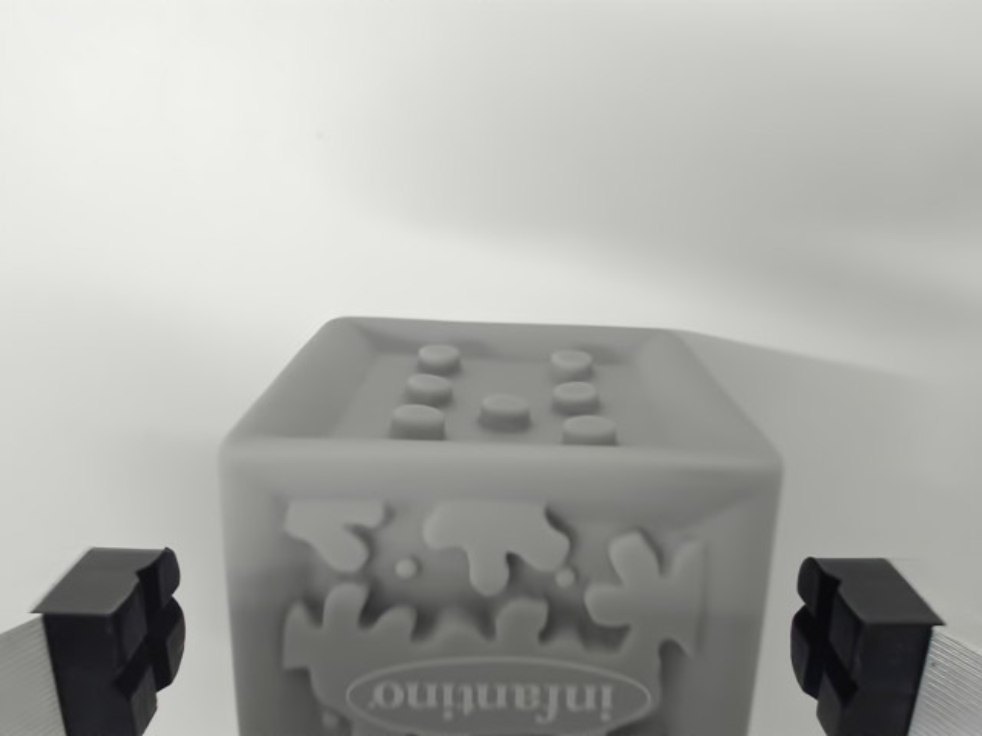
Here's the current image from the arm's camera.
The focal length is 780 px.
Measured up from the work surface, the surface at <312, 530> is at 49 mm.
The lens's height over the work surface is 118 mm.
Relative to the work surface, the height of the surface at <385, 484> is 49 mm.
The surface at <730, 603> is 49 mm above the work surface.
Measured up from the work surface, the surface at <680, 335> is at 0 mm.
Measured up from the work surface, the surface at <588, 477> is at 49 mm.
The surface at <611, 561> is 49 mm above the work surface.
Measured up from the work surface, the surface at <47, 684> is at 46 mm.
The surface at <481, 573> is 49 mm above the work surface.
